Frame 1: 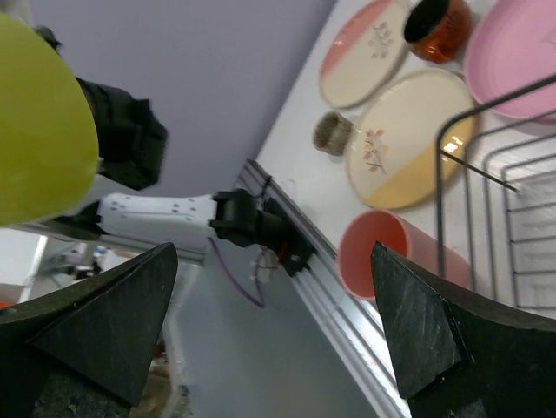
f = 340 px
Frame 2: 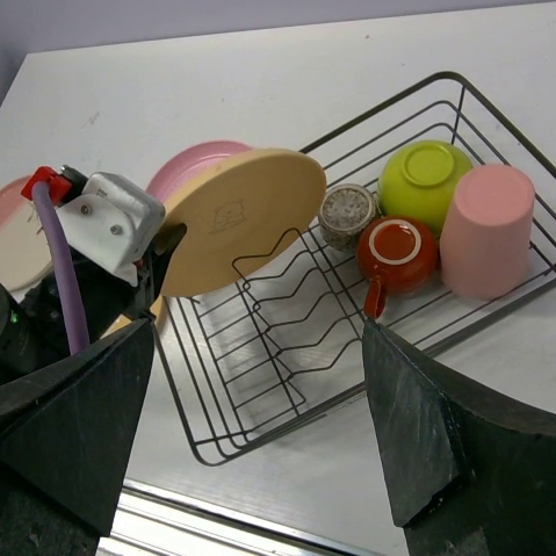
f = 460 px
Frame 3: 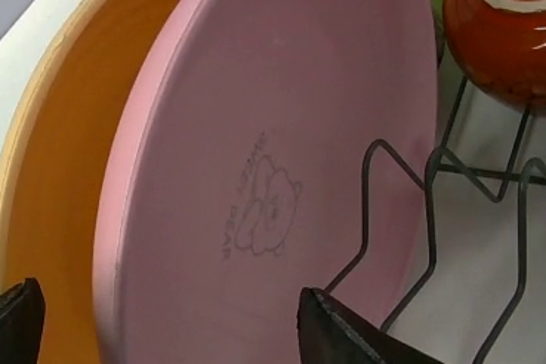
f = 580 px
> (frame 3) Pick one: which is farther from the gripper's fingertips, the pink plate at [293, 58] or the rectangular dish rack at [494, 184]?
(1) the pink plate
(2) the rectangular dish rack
2
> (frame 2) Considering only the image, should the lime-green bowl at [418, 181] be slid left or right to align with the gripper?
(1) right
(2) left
2
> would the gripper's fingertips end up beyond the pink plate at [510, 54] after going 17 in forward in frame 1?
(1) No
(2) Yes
2
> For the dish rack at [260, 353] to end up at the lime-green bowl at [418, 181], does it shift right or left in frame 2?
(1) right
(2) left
1
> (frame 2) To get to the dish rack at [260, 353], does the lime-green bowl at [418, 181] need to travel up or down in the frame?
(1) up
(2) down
2
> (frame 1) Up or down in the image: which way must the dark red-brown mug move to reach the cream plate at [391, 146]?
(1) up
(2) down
2
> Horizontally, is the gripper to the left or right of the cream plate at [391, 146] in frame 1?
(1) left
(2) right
1
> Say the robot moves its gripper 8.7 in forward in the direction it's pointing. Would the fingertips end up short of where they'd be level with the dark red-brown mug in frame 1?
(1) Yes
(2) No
1
